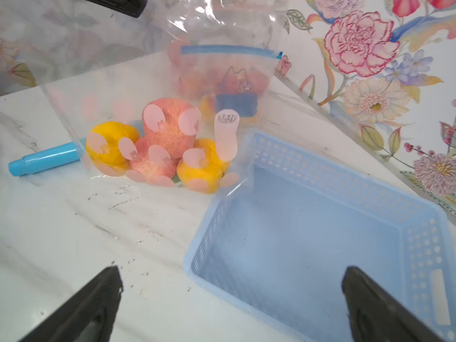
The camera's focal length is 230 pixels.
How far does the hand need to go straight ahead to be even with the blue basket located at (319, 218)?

26 cm

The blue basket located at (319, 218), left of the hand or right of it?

right

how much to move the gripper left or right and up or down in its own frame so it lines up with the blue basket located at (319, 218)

right by 16 cm / down by 20 cm

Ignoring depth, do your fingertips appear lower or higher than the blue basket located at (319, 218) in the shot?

lower

